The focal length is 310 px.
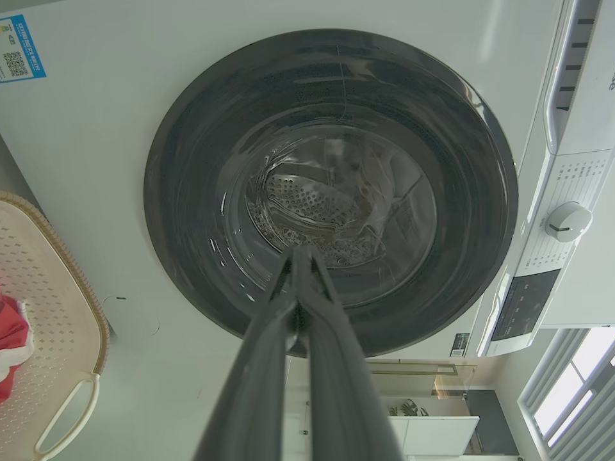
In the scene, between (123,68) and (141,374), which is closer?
(123,68)

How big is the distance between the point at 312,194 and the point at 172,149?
20.0 cm

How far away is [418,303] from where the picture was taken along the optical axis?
18.81 inches

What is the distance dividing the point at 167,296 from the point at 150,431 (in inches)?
19.69

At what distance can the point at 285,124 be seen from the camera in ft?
1.267

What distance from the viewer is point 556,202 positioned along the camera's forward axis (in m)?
0.417

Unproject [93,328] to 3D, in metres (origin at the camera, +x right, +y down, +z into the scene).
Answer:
(-0.303, 0.139, 0.419)

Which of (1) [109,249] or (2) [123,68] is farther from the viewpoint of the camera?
(1) [109,249]

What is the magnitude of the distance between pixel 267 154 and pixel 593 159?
0.405 meters

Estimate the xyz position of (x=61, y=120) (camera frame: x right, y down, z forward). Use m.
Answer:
(-0.312, -0.141, 0.383)

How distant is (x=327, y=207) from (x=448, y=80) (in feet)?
0.734

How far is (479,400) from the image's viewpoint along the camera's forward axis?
3.274m

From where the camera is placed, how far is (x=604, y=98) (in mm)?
347

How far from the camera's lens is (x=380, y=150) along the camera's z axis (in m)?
0.399

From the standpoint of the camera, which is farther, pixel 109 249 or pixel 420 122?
pixel 109 249

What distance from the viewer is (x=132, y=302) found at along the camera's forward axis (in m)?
0.542

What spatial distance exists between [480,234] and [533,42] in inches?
8.19

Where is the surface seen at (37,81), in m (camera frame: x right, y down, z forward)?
(-0.327, -0.182, 0.362)

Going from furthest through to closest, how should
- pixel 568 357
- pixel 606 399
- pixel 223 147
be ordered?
1. pixel 568 357
2. pixel 606 399
3. pixel 223 147

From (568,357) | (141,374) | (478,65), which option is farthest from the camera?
(568,357)

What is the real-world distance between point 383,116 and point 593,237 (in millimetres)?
396

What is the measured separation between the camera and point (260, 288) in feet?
1.660

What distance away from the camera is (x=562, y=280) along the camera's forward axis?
0.529 meters
